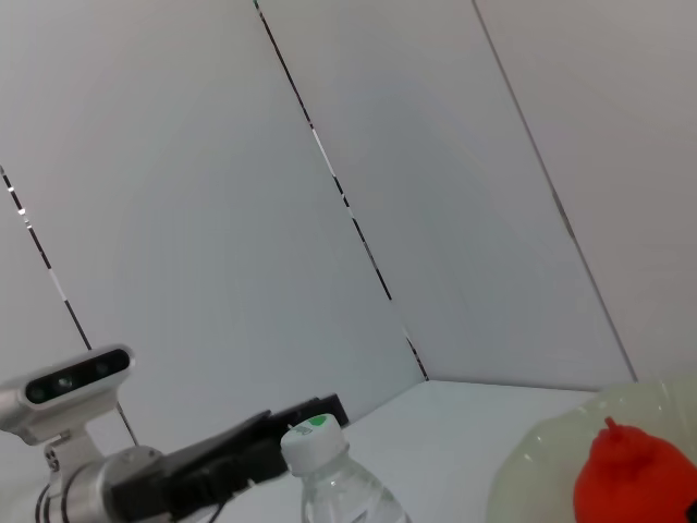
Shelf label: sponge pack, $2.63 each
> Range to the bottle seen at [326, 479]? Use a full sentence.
From where the picture was taken, the bottle seen at [326, 479] is about 14 in away.
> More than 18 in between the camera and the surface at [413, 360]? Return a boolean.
True
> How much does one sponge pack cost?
$2.63
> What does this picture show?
A clear bottle with a white cap stands near a robot arm with a camera on it, with a rounded red object in a pale green dish on the right and pale panelled walls behind.
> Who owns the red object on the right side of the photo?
The photo can't show who owns it, so I can't tell.
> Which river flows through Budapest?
The Danube
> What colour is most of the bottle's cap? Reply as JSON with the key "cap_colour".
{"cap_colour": "white"}
